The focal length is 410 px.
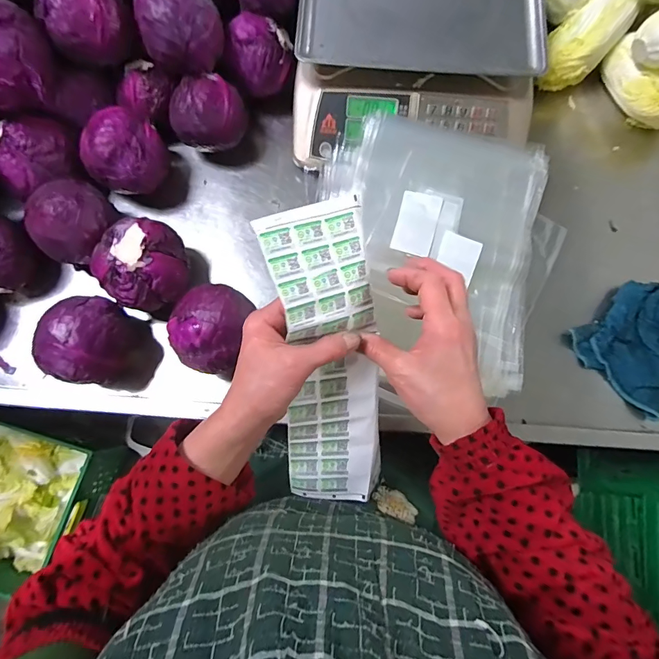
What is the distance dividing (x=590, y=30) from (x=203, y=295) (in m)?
0.681

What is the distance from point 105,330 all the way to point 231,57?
0.420 metres

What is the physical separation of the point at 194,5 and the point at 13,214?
0.363 m

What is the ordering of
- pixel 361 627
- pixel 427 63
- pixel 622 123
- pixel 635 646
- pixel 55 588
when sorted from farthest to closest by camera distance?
pixel 622 123 → pixel 427 63 → pixel 55 588 → pixel 635 646 → pixel 361 627

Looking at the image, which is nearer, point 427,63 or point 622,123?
point 427,63

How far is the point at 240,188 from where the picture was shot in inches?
25.26

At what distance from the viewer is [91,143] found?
1.756ft

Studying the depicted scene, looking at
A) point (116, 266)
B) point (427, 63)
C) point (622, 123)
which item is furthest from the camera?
point (622, 123)

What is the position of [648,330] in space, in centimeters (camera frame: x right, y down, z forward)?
(44.3, 0.1, 56.9)

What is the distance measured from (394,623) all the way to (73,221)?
1.804 feet

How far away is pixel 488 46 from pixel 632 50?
0.236m

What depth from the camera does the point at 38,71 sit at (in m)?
0.490

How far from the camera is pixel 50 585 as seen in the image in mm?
292

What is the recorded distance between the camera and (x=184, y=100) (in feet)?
1.822

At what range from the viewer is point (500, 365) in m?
0.569

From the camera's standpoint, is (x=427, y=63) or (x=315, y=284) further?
(x=427, y=63)

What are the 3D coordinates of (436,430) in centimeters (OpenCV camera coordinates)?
(7.9, 7.4, 30.2)

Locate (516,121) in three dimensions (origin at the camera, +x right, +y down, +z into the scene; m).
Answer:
(0.268, -0.299, 0.589)

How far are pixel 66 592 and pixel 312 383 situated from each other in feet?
0.758

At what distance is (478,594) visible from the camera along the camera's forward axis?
256 millimetres

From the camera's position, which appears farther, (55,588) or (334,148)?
(334,148)

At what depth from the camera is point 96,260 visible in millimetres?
511

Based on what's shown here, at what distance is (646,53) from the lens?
576mm
